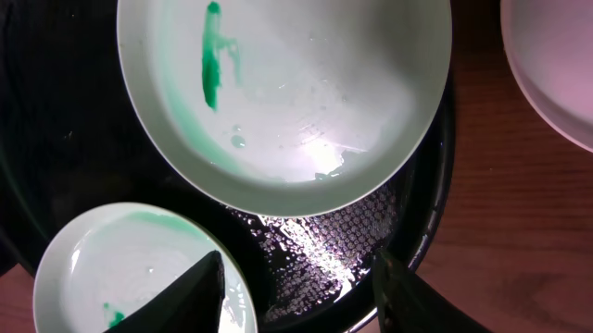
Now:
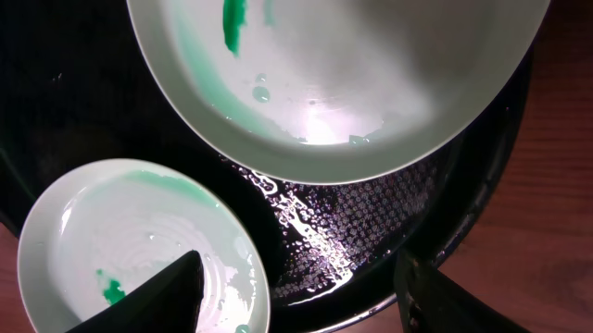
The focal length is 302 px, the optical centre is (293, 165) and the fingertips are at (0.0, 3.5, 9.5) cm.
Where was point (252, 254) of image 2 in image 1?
[240, 282]
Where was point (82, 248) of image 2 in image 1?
[90, 284]
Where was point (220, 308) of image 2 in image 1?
out of view
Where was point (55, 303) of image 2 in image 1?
out of view
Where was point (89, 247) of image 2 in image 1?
[96, 283]
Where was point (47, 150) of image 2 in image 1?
[60, 197]
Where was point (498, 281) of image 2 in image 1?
[466, 297]
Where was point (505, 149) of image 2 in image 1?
[446, 177]
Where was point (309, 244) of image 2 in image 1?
[291, 270]
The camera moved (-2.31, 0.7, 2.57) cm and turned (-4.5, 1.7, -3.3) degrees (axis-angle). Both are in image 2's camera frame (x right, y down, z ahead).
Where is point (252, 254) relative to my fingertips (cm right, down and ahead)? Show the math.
Match in image 1: (240, 282)
Lens distortion: small
With the camera's turn undone = (240, 282) rotated by (4.5, -1.7, 3.3) degrees = (226, 253)
Disparity in x = 226 - 252 = -26 px
Pixels from centre = 226 - 293 = -67 px
Depth = (focal length × move right - pixels from centre × move ahead) / disparity = (302 × (-2.31) - (-67) × 2.57) / (-26) = (-697.62 - (-172.19)) / (-26) = -525.43 / (-26) = 20.2 cm
Right of the camera = (x - centre x) × depth / focal length = (252 - 293) × 20.2 / 302 = -2.7 cm
Down from the camera = (y - centre y) × depth / focal length = (254 - 165) × 20.2 / 302 = 6.0 cm
From the fingertips = (right, down, depth) - fingertips = (-2.7, 6.0, 20.2) - (0.0, 3.5, 9.5) = (-2.7, 2.5, 10.7) cm
Would the fingertips close on that exact spot? no
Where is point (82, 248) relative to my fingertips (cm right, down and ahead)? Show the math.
Match in image 1: (90, 284)
Lens distortion: small
With the camera's turn undone = (90, 284) rotated by (4.5, -1.7, 3.3) degrees = (76, 248)
Disparity in x = 76 - 82 = -6 px, too small to triangulate
Depth ≈ 22.6 cm
Right of the camera ≈ -16.0 cm
Down from the camera ≈ 6.3 cm
From the fingertips = (right, down, depth) - fingertips = (-16.0, 6.3, 22.6) - (0.0, 3.5, 9.5) = (-16.0, 2.8, 13.1) cm
Would the fingertips close on that exact spot? no
